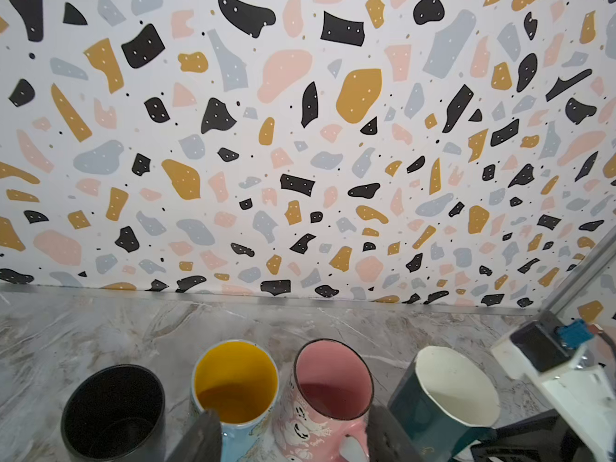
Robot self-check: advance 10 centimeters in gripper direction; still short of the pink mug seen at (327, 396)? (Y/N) Y
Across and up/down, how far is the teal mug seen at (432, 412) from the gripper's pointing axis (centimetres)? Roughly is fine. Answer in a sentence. The alignment correction needed for the teal mug seen at (432, 412) in the end effector's frame is 13 centimeters right and 16 centimeters down.
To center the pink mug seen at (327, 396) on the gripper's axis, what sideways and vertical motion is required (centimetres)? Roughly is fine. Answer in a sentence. Aligning the claw with the pink mug seen at (327, 396) in gripper coordinates takes 4 centimeters right and 24 centimeters down.
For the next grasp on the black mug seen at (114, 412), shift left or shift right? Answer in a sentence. From the hand's current position, the black mug seen at (114, 412) is to the left.
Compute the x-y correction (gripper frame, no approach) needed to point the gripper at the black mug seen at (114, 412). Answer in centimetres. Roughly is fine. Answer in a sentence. Aligning the claw with the black mug seen at (114, 412) in the end effector's frame takes 19 centimeters left and 20 centimeters down.
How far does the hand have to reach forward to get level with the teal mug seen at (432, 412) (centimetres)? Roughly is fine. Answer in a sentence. Moving straight along its axis, the tool tip reaches the level of the teal mug seen at (432, 412) after 13 centimeters.
